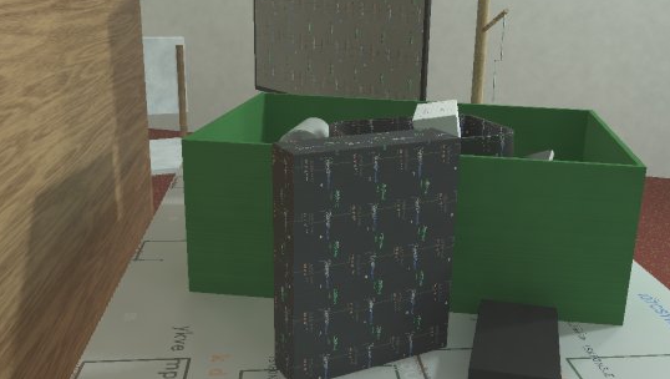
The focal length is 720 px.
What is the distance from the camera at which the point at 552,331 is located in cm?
87.1

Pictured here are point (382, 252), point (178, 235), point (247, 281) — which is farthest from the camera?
point (178, 235)

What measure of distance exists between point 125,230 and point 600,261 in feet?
3.13

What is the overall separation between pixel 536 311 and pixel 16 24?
0.74m

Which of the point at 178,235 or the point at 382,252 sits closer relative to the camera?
the point at 382,252

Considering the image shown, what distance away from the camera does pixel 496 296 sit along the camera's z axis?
0.96 meters

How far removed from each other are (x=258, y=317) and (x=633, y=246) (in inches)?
19.61

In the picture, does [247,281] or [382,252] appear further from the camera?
[247,281]

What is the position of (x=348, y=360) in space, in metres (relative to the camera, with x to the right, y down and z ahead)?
(0.015, 0.195, 0.820)

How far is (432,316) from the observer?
33.89 inches

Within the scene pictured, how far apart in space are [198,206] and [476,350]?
42.1 cm

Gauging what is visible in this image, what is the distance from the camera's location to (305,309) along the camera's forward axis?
775 mm

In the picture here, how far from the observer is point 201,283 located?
1029 mm

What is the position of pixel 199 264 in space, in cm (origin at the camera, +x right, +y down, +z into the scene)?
(-18.8, 10.5, 102.1)

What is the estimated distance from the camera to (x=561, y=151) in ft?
4.19

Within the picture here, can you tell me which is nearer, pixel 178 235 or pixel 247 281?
pixel 247 281

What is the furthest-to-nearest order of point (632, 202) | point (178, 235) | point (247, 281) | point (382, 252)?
point (178, 235) → point (247, 281) → point (632, 202) → point (382, 252)

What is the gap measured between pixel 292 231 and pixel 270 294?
0.29 metres

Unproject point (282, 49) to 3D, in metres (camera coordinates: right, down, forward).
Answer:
(-0.124, -0.330, 1.720)

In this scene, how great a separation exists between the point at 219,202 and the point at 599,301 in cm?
52.6

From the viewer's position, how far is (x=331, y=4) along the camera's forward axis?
5.074 feet

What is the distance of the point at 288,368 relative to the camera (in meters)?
0.81

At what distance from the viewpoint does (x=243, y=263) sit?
3.311 feet
